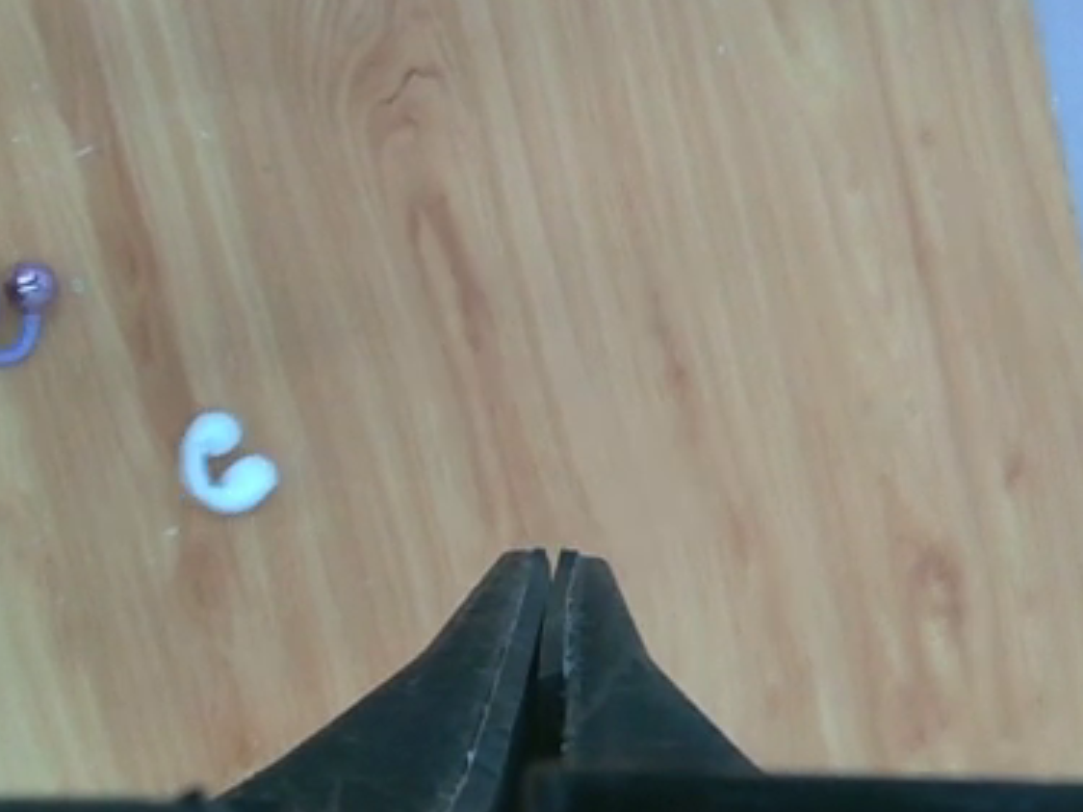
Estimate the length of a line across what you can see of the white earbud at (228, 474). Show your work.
Real span ~ 2.8 cm
Edges: (191, 429), (255, 508)
Span in pixels = sqrt((255 - 191)**2 + (508 - 429)**2) = 102 px
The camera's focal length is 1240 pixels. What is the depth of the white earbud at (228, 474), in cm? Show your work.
Distance from the camera = focal length * real span / span in pixels = 1240 * 2.8 / 102 = 34.0 cm
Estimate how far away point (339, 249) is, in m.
0.368
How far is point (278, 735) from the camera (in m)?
0.346
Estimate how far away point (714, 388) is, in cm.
44.8
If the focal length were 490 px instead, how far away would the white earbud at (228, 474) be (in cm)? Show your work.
Distance from the camera = focal length * real span / span in pixels = 490 * 2.8 / 102 = 13.5 cm
